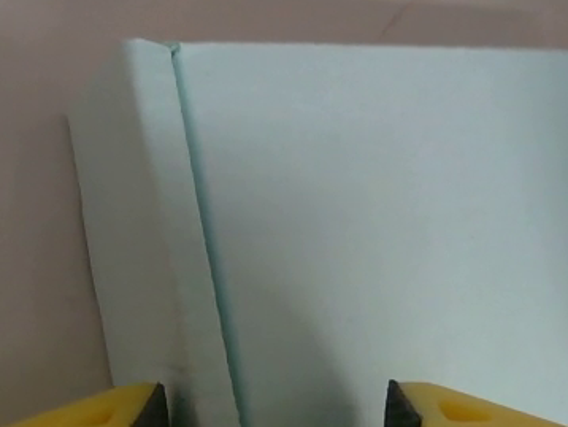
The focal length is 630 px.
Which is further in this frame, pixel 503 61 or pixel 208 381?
pixel 503 61

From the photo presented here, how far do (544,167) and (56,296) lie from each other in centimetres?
10.9

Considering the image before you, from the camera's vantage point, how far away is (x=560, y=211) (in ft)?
0.474

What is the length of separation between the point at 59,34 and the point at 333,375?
8.5 cm

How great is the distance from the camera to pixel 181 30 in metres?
0.140

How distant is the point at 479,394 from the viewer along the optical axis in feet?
0.396

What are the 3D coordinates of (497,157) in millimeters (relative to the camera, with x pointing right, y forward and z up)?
(46, 134, 12)

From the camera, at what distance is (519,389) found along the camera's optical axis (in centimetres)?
12.7

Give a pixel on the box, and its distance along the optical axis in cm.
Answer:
(424, 262), 11.7 cm

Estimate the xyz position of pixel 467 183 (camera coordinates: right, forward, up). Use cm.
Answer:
(3.7, 12.7, 0.6)

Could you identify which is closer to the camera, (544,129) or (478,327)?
(478,327)

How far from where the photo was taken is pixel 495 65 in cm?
13.9

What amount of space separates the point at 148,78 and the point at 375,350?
0.058 meters

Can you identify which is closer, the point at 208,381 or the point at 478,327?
the point at 208,381

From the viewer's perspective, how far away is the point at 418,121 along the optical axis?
122mm

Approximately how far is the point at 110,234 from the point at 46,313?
0.022 meters

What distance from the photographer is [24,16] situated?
4.71 inches

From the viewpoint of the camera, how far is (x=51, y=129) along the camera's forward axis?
120 mm
